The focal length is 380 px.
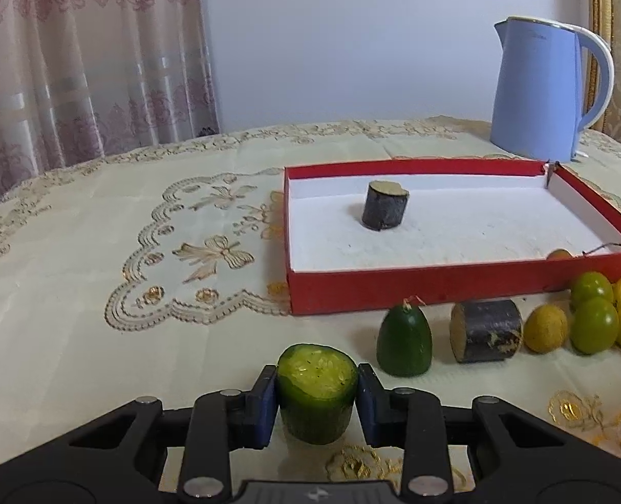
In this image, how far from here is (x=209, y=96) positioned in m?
1.301

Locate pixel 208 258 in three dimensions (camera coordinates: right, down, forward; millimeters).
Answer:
(-84, 5, 308)

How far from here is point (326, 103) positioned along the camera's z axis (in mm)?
1253

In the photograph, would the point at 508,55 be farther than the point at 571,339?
Yes

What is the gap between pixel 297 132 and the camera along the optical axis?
62.8cm

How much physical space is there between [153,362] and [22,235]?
0.339 meters

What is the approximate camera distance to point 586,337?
0.607 ft

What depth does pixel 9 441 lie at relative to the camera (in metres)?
0.153

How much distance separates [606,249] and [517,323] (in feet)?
0.686

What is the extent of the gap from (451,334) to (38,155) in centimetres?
93.9

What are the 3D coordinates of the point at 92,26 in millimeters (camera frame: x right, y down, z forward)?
(-571, -609, 761)

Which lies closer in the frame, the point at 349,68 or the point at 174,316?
the point at 174,316

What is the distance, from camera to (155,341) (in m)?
0.228

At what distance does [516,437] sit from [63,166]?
109.1cm

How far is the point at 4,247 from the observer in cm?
36.6

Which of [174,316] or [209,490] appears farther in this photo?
[174,316]

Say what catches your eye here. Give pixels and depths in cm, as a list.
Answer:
- table (64, 301): 26.9 cm
- red tray (469, 288): 23.6 cm

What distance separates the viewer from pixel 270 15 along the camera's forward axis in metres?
1.117
